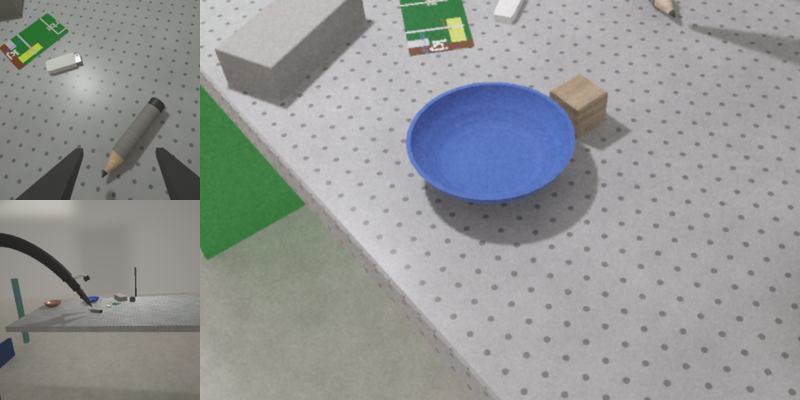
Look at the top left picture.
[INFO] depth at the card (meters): 0.241
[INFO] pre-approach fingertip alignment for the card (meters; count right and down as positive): -0.120, -0.092
